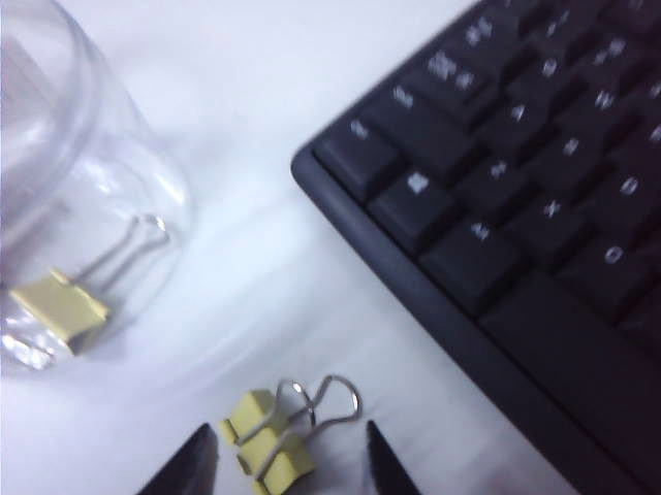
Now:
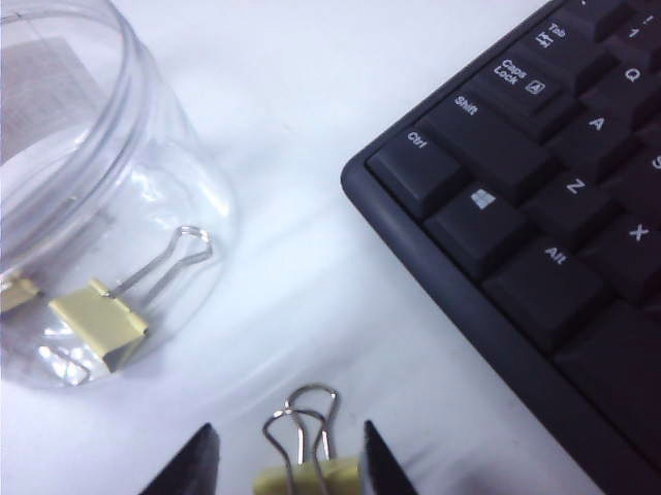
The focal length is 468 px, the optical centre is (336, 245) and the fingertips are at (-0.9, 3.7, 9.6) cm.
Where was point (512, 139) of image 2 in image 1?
[444, 128]
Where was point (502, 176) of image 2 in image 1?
[435, 161]
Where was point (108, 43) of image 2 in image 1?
[59, 41]
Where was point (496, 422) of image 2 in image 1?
[432, 381]
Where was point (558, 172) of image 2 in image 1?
[484, 157]
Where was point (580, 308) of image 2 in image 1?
[502, 276]
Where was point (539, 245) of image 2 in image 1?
[467, 222]
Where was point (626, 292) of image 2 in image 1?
[540, 260]
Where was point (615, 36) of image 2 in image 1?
[534, 32]
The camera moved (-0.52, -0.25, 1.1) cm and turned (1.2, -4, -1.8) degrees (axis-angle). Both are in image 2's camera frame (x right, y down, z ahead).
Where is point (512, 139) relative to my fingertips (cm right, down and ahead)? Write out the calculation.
In image 1: (444, 128)
Lens distortion: small
Corrected for the turn = (444, 128) rotated by (-1.2, 4, 1.8) degrees = (482, 140)
Disparity in x = 482 - 512 = -30 px
Pixels from centre = 482 - 336 = 146 px
Depth = (focal length * move right - pixels from centre * move ahead) / disparity = (468 * (-0.52) - 146 * 1.1) / (-30) = (-243.36 - 160.6) / (-30) = -403.96 / (-30) = 13.5 cm
Right of the camera = (x - centre x) * depth / focal length = (512 - 336) * 13.5 / 468 = 5.1 cm
Down from the camera = (y - centre y) * depth / focal length = (139 - 245) * 13.5 / 468 = -3.1 cm
Offset = (right, down, depth) - fingertips = (5.1, -3.1, 13.5) - (-0.9, 3.7, 9.6) = (6.0, -6.8, 3.9) cm
Would the fingertips close on that exact spot? no
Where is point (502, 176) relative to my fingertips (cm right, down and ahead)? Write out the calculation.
In image 1: (435, 161)
Lens distortion: small
Corrected for the turn = (435, 161) rotated by (-1.2, 4, 1.8) degrees = (472, 173)
Disparity in x = 472 - 502 = -30 px
Pixels from centre = 472 - 336 = 136 px
Depth = (focal length * move right - pixels from centre * move ahead) / disparity = (468 * (-0.52) - 136 * 1.1) / (-30) = (-243.36 - 149.6) / (-30) = -392.96 / (-30) = 13.1 cm
Right of the camera = (x - centre x) * depth / focal length = (502 - 336) * 13.1 / 468 = 4.6 cm
Down from the camera = (y - centre y) * depth / focal length = (176 - 245) * 13.1 / 468 = -1.9 cm
Offset = (right, down, depth) - fingertips = (4.6, -1.9, 13.1) - (-0.9, 3.7, 9.6) = (5.5, -5.6, 3.5) cm
Would the fingertips close on that exact spot? no
